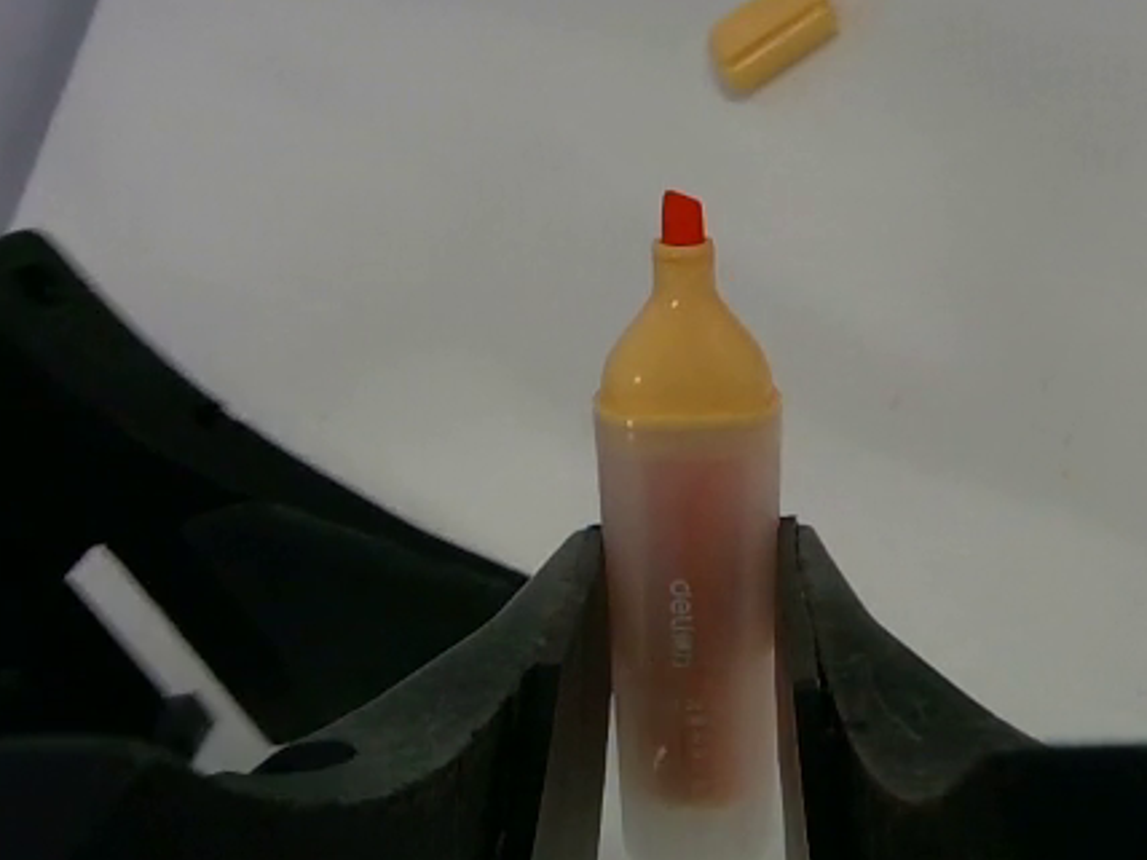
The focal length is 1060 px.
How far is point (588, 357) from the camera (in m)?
0.356
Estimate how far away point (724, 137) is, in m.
0.345
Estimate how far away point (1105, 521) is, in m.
0.276
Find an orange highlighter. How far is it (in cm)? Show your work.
Pixel: (690, 408)
Edge pixels: (604, 534), (775, 534)
Size in pixels = 775 - 604 = 171 px
Real size: about 2.2 cm
Depth = focal length * real size / size in pixels = 1060 * 2.2 / 171 = 13.6 cm
